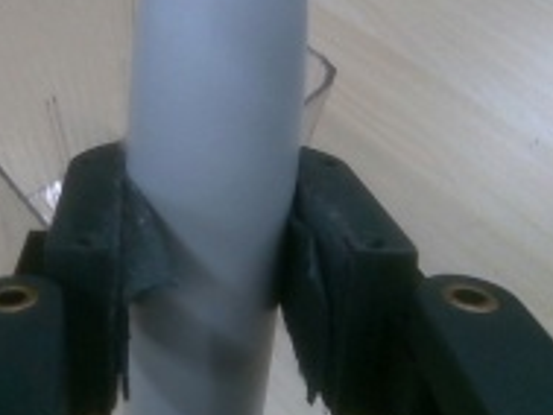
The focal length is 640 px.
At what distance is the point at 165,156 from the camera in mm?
84

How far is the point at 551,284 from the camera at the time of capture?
0.299 metres

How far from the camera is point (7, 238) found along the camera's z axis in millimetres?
270

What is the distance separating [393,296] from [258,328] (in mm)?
26

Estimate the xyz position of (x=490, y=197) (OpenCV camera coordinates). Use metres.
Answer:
(0.096, -0.006, 0.321)

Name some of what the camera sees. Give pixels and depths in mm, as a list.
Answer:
- white handle (212, 138): 82 mm

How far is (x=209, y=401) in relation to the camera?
99 millimetres

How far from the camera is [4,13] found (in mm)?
208

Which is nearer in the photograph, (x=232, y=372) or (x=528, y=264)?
(x=232, y=372)

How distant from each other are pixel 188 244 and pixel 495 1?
36.7 centimetres

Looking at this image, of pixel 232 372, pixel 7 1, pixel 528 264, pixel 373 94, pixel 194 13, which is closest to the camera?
pixel 194 13

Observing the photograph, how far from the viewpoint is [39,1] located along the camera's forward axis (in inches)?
8.49

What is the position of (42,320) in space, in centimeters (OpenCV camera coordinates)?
(-2.4, 1.2, 6.3)

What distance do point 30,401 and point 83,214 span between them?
0.095ft

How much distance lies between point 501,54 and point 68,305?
352 millimetres

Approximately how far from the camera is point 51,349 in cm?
6.0

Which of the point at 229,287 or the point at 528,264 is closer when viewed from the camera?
the point at 229,287

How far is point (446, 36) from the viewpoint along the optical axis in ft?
1.243
